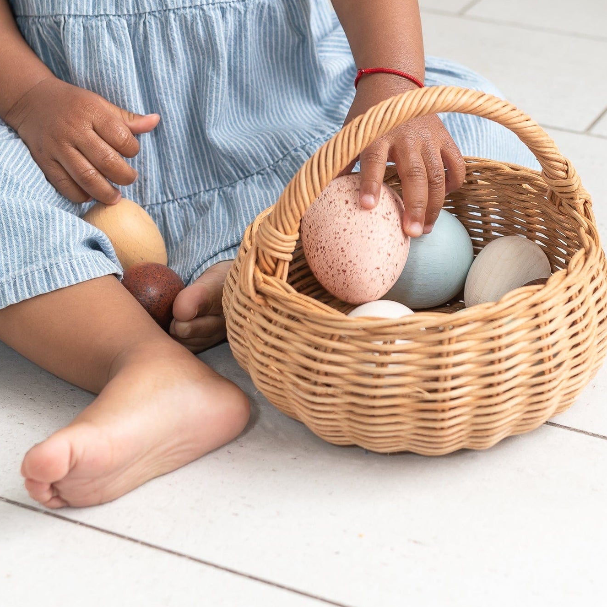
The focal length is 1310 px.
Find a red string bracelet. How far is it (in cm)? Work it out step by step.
Location: (387, 72)
Edge pixels: (357, 71), (424, 84)
Size in pixels = √((424 - 357)² + (84 - 71)²) = 68 px
True size ≈ 3.8 cm
Distance = focal length × true size / size in pixels = 1310 × 3.8 / 68 = 73.2 cm
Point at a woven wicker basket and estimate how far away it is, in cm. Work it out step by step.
Location: (447, 342)
Edge pixels: (238, 361), (603, 254)
Size in pixels = √((603 - 238)² + (361 - 254)²) = 380 px
True size ≈ 18.6 cm
Distance = focal length × true size / size in pixels = 1310 × 18.6 / 380 = 64.1 cm
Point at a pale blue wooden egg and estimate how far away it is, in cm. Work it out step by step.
Location: (435, 265)
Edge pixels: (408, 306), (462, 223)
Size in pixels = √((462 - 408)² + (306 - 223)²) = 99 px
True size ≈ 5.6 cm
Distance = focal length × true size / size in pixels = 1310 × 5.6 / 99 = 74.1 cm
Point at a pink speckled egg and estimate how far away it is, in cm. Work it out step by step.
Location: (355, 241)
Edge pixels: (338, 177), (370, 299)
Size in pixels = √((370 - 338)² + (299 - 177)²) = 126 px
True size ≈ 6.7 cm
Distance = focal length × true size / size in pixels = 1310 × 6.7 / 126 = 69.7 cm
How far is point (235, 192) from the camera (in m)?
0.825
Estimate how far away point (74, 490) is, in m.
0.634
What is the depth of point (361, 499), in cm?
65.6
